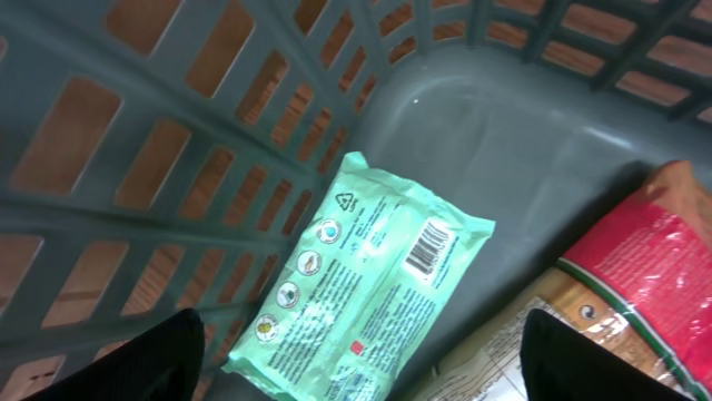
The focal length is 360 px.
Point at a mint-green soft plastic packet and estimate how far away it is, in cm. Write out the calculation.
Pixel: (389, 245)
Endpoints: (291, 256), (425, 335)
Size in pixels = √((425 − 291)² + (335 − 256)²) = 156 px
Actual size ≈ 7.6 cm
Distance = focal length × actual size / size in pixels = 360 × 7.6 / 156 = 17.5 cm
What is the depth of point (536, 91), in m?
0.185
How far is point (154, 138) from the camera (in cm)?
9.3
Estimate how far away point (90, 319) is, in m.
0.103
